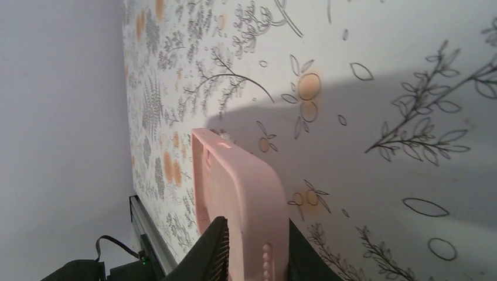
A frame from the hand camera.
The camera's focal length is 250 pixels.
### Going by the picture from the wrist, should the gripper shift up or shift down to point at the pink case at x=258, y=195?
A. down
B. up
B. up

### Tell me the sideways offset of the pink case relative to the end effector.
Right by 0.1 centimeters.

